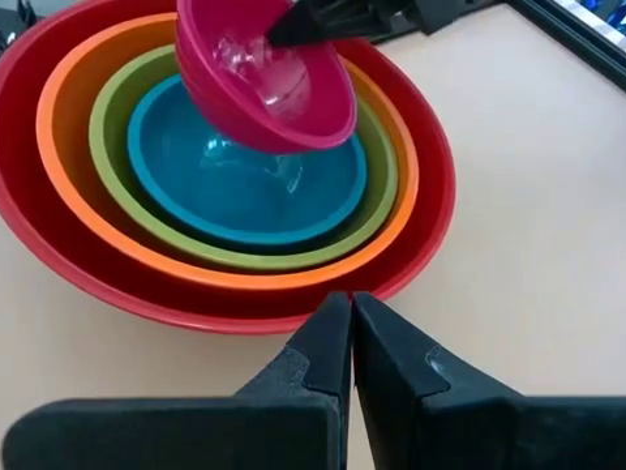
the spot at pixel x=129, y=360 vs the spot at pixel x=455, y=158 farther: the spot at pixel x=455, y=158
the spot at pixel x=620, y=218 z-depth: 46.4 cm
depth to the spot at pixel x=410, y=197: 25.5 cm
